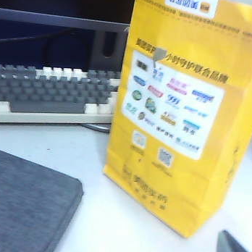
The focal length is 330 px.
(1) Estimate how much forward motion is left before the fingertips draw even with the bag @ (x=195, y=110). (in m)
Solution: About 0.225m.
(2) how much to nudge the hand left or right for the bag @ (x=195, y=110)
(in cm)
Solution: It comes to 8.1cm right.
